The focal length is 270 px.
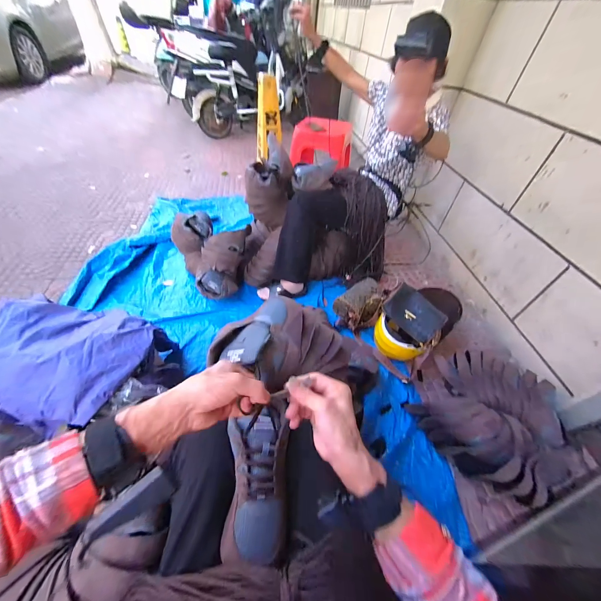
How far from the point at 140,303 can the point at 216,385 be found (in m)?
1.125

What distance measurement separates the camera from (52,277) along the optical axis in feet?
4.274

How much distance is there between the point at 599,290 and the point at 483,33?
1.217m

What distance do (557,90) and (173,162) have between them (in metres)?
2.496

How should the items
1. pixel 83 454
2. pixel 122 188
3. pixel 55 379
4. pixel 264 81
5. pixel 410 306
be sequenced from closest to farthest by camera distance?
pixel 83 454, pixel 55 379, pixel 410 306, pixel 264 81, pixel 122 188

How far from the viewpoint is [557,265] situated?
95.3 cm

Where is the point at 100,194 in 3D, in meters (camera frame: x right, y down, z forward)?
(-1.434, -0.762, 1.923)

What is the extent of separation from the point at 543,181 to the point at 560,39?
0.451 m

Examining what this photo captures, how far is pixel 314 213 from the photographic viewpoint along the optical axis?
48.69 inches

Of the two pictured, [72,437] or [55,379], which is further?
[55,379]

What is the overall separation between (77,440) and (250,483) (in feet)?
0.825

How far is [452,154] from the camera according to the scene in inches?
54.55

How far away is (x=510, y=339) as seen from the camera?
3.768 feet

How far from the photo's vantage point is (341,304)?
1.177 metres

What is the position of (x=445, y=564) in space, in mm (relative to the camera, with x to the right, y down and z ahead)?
(148, 268, 273)

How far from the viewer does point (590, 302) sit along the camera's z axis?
0.884 metres

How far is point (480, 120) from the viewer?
1238 millimetres

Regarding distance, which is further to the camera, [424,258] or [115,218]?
[115,218]

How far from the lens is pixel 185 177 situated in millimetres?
2176

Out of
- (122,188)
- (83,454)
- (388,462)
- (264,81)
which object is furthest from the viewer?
(122,188)

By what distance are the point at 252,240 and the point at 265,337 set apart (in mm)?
973

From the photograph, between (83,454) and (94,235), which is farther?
(94,235)

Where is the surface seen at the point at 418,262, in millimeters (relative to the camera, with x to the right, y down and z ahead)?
(693, -225, 1577)
